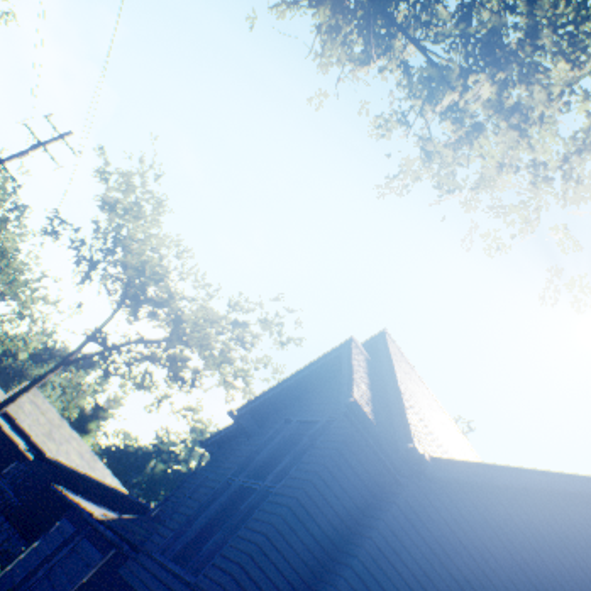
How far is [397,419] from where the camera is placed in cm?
1044

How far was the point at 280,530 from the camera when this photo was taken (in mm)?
8631

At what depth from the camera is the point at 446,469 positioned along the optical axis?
9.01 metres

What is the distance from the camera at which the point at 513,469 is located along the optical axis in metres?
9.56

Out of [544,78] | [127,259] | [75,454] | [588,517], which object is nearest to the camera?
[588,517]

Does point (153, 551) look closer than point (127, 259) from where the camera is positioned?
Yes

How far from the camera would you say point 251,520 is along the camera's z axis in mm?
9248

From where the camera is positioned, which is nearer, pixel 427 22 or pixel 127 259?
pixel 427 22

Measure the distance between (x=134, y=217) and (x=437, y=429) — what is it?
1001 inches

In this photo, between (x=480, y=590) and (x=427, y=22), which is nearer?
(x=480, y=590)

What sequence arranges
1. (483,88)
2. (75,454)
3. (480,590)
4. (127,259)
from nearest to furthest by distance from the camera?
(483,88)
(480,590)
(127,259)
(75,454)

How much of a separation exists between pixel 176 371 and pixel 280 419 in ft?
62.2

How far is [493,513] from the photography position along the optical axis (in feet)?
32.1

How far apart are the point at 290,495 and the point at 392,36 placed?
894 centimetres

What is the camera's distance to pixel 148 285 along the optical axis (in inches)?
1458

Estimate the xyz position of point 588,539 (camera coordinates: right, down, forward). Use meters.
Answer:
(6.13, 5.07, 10.75)

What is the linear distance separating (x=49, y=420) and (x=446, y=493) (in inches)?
1382

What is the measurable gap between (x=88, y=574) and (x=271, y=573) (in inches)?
381

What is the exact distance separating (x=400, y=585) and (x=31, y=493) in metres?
33.4

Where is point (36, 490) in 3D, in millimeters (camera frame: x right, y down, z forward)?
(-14773, 11368, 36597)

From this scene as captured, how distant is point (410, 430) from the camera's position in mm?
9482

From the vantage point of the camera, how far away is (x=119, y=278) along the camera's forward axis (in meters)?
35.0

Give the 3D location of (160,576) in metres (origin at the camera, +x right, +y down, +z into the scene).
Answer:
(-2.08, 4.59, 9.88)
